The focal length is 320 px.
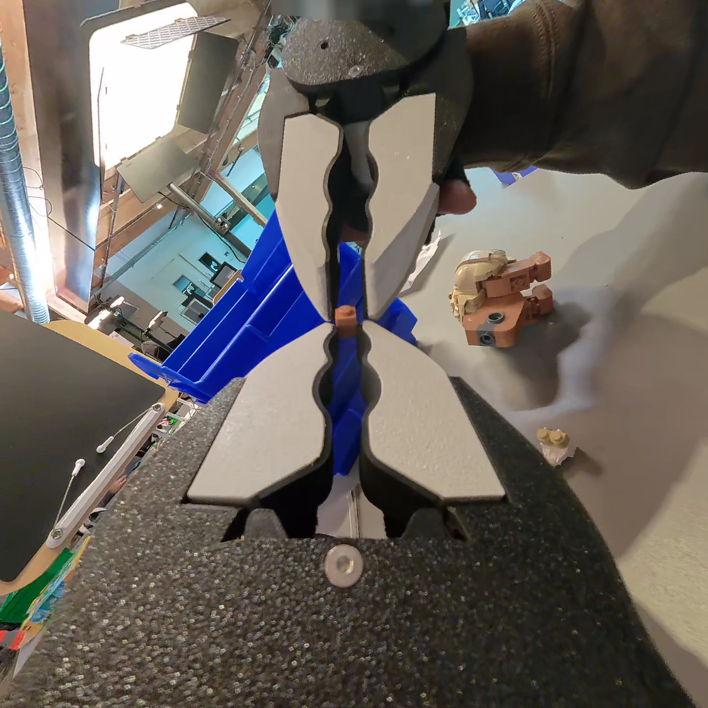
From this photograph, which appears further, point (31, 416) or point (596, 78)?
point (31, 416)

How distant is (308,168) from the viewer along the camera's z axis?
0.437 ft

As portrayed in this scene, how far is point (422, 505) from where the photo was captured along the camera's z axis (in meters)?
0.065

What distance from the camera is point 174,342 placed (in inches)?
137.05

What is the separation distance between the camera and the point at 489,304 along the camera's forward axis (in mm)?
271

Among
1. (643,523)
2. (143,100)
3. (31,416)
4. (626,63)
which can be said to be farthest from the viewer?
(143,100)

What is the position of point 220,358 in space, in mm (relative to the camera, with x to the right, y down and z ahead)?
(-108, 3, 253)

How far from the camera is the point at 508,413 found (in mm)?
251

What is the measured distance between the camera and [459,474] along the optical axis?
0.069 m

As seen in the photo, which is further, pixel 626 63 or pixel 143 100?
pixel 143 100

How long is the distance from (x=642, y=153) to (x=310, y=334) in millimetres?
268

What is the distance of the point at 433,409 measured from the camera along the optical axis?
85 millimetres

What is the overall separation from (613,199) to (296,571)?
1.389ft

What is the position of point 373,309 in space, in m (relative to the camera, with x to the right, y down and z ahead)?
(0.007, -0.018, 0.123)

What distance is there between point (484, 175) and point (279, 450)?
733mm

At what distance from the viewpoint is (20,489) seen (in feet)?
1.338

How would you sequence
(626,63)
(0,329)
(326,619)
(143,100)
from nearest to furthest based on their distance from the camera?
(326,619), (626,63), (0,329), (143,100)

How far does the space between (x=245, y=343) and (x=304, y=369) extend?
0.184 meters

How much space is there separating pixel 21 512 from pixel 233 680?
56.8 cm

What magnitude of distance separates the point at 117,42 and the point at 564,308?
2.195ft

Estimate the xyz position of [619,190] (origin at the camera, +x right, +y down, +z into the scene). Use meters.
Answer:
(0.265, -0.165, 0.321)

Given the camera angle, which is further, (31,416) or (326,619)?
(31,416)

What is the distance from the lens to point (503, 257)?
0.880ft
